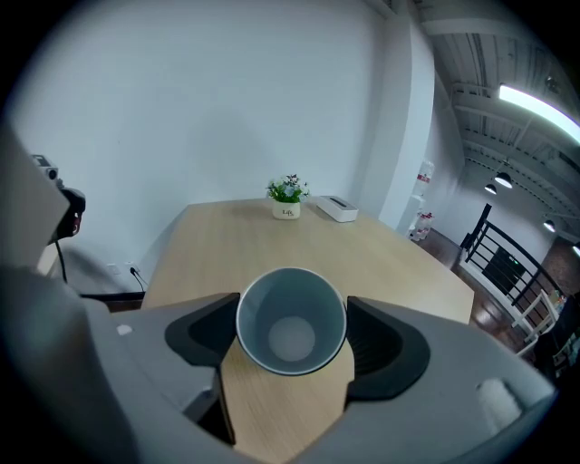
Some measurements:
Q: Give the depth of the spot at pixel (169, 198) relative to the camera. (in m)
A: 0.596 m.
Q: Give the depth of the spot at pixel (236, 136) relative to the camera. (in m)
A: 0.580 m.
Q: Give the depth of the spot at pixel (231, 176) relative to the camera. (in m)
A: 0.674 m.
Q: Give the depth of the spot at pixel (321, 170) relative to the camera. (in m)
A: 0.840 m.
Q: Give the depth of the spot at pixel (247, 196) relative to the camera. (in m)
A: 0.764 m.
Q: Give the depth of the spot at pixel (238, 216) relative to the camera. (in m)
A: 0.574 m.
